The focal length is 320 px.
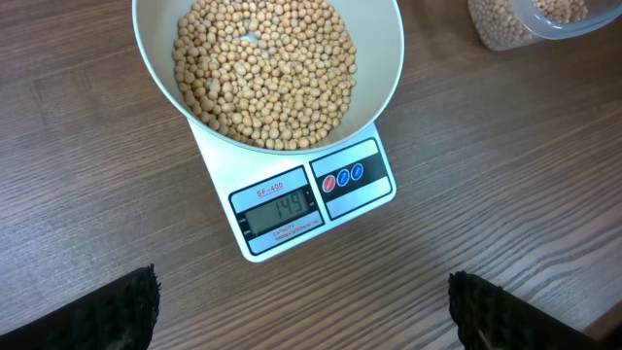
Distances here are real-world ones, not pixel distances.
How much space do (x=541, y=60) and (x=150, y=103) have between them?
443 millimetres

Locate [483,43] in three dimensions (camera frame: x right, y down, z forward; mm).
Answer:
(198, -154, 363)

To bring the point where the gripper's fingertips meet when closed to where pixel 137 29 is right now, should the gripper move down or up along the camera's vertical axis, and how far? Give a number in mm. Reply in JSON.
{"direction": "up", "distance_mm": 112}

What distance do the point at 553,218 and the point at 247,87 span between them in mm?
367

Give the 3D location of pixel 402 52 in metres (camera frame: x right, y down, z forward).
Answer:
(0.062, -0.084, 0.214)

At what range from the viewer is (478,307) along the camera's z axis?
0.085 metres

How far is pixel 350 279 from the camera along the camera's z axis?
290 millimetres

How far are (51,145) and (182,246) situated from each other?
128 mm

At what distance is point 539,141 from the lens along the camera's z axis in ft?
1.206

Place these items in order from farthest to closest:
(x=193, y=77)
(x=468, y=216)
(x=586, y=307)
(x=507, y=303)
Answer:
(x=586, y=307)
(x=468, y=216)
(x=193, y=77)
(x=507, y=303)

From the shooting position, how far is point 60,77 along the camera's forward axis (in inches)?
9.87

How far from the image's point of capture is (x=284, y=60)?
0.248m

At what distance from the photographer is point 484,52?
1.190ft

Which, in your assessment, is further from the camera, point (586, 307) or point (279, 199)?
point (586, 307)

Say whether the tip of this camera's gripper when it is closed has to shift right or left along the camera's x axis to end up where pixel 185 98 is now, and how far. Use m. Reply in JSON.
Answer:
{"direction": "left", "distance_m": 0.084}

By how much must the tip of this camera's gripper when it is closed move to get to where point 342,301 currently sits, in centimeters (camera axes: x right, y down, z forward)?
(2.8, 8.1, 19.1)

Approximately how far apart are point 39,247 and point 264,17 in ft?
0.803

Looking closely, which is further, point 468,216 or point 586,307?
point 586,307

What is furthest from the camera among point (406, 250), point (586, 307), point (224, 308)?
point (586, 307)

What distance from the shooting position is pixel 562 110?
1.254 ft

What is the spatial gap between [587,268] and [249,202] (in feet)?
1.297

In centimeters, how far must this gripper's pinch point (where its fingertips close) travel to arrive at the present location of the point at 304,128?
14.9

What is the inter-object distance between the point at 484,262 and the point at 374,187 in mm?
152

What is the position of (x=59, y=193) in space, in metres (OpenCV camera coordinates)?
(-0.195, 0.014, 0.241)

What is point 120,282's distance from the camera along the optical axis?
0.262 feet

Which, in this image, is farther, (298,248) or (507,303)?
(298,248)

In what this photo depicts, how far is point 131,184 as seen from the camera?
25.4cm
